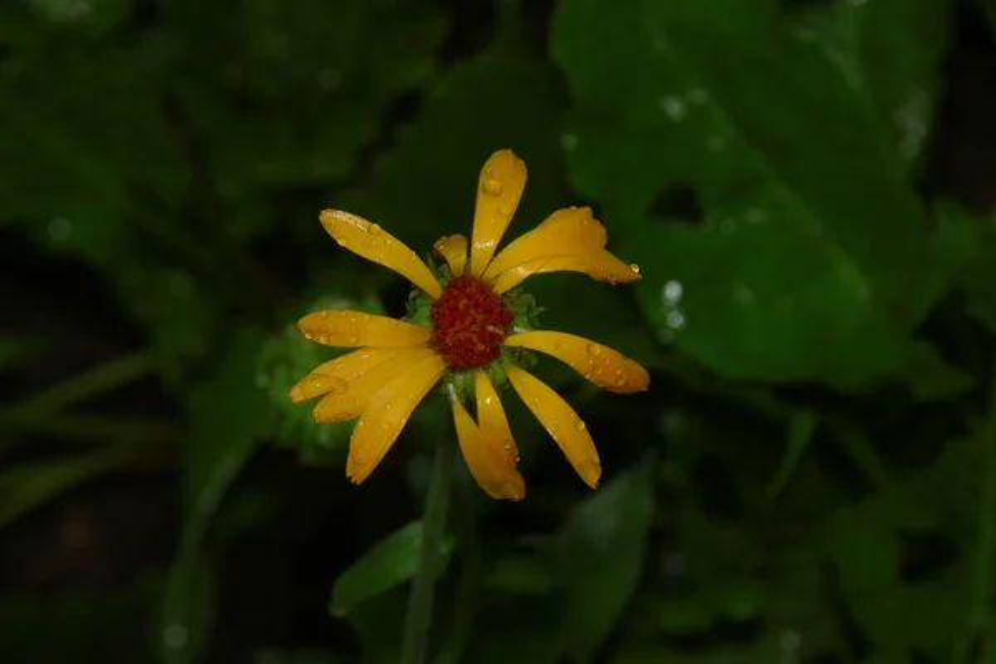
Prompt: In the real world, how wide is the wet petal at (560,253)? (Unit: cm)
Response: 0.8 centimetres.

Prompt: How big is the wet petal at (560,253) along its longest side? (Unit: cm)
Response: 2.1 centimetres.

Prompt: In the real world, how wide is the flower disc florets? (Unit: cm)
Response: 1.3 centimetres.

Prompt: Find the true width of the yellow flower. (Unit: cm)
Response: 5.1 centimetres.

